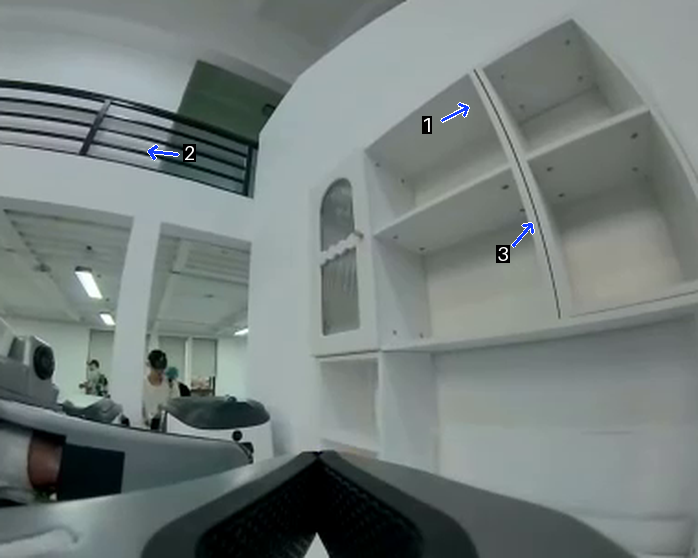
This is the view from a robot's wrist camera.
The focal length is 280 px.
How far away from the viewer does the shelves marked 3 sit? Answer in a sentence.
The shelves marked 3 is at a depth of 0.450 meters.
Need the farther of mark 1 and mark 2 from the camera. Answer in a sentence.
For mark 1 versus mark 2, the deeper object is mark 2.
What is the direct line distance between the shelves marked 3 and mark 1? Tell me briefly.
Straight-line distance, the shelves marked 3 to mark 1: 0.438 meters.
